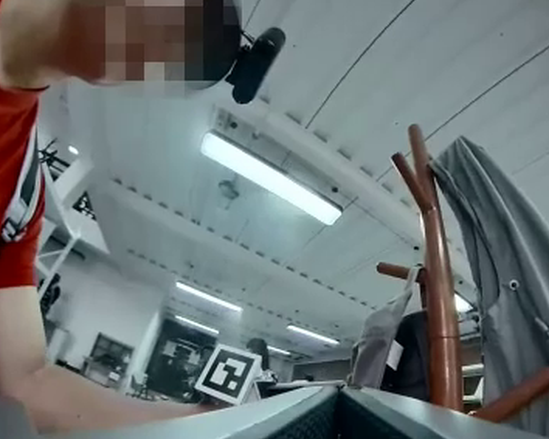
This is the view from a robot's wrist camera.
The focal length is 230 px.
the spot at pixel [489, 115] observed depth (m):
1.0
stand position in the image:
[438, 286]
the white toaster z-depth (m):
Not found
